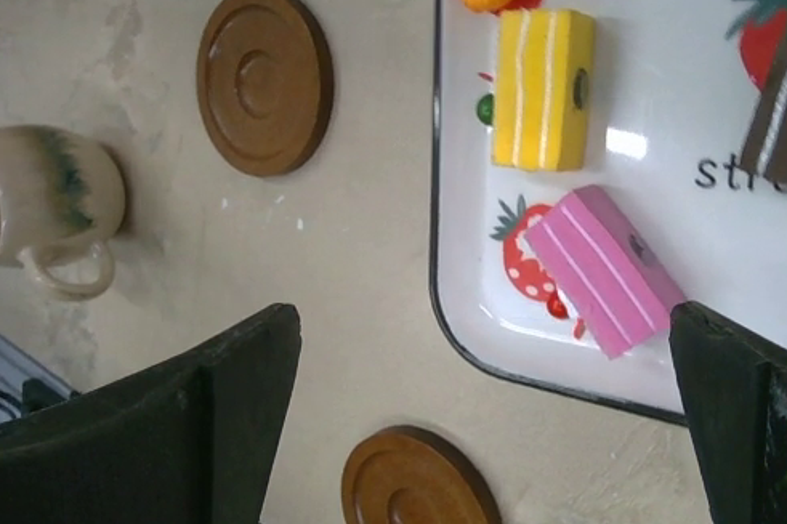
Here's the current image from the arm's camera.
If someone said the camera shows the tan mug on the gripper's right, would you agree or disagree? Disagree
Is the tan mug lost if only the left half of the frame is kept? No
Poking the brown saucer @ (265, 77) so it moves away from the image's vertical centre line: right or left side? Right
